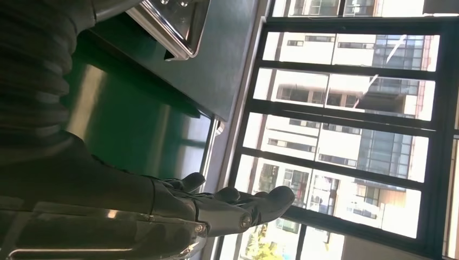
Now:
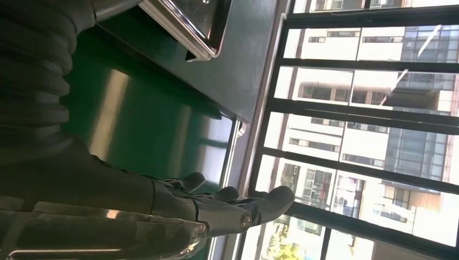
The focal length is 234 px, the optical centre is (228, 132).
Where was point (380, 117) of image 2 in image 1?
[353, 119]
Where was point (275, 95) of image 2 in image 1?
[254, 96]
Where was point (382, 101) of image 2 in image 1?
[355, 103]
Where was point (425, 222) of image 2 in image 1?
[392, 218]
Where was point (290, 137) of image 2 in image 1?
[269, 137]
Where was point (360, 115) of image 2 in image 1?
[334, 117]
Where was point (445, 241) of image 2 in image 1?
[408, 234]
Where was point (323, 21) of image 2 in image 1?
[301, 26]
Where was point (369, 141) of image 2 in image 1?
[343, 142]
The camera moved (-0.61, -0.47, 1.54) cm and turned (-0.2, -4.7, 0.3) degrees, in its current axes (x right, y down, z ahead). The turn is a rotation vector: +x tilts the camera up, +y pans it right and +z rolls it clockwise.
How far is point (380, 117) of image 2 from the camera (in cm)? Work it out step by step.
In image 1: (353, 119)
Lens distortion: small
Without the rotation = (353, 119) rotated by (0.2, 4.7, -0.3) degrees = (379, 117)
Shift in x = 379 − 380 = -1 px, too small to triangulate
Estimated depth ≈ 208.4 cm
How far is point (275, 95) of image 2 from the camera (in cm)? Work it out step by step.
In image 1: (254, 96)
Lens distortion: small
Without the rotation = (254, 96) rotated by (0.2, 4.7, -0.3) degrees = (273, 95)
Shift in x = 273 − 275 = -2 px, too small to triangulate
Estimated depth ≈ 246.9 cm
